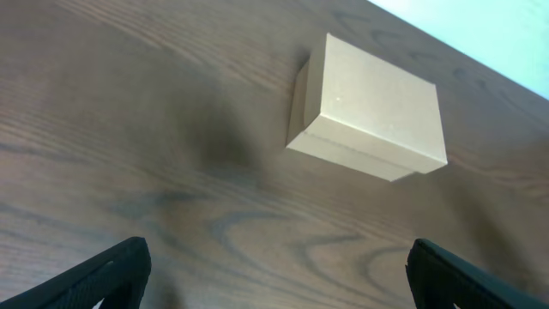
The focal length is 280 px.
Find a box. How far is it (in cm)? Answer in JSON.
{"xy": [364, 117], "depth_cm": 33.2}
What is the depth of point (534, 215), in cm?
55.9
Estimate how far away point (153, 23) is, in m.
0.39
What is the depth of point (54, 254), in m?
0.26
